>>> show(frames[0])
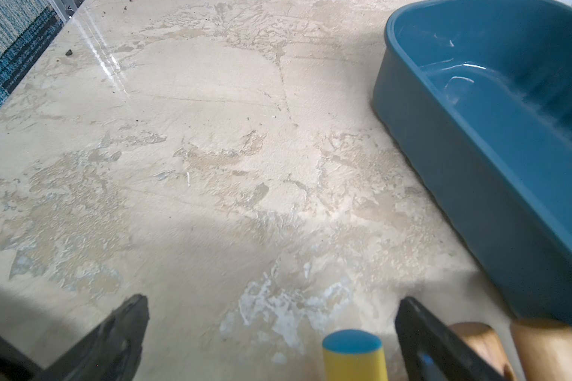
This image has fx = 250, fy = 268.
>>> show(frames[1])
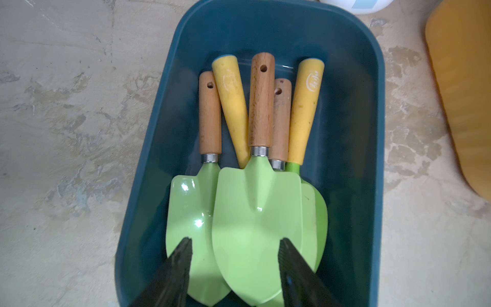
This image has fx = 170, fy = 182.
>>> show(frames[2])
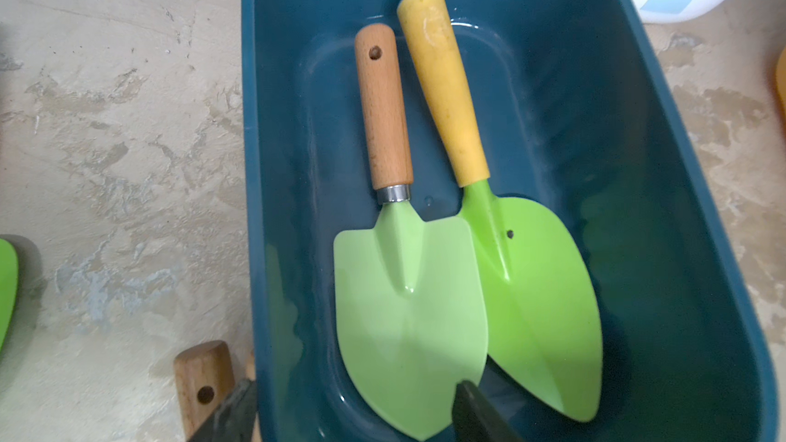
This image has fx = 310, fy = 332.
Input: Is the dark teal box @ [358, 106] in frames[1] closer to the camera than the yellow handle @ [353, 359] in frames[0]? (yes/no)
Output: No
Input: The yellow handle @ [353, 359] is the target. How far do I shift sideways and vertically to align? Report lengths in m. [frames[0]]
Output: right by 0.029, down by 0.017
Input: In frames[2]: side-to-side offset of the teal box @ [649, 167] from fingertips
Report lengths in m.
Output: right by 0.117
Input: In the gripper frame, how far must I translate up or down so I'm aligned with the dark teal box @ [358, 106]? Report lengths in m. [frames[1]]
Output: up by 0.053
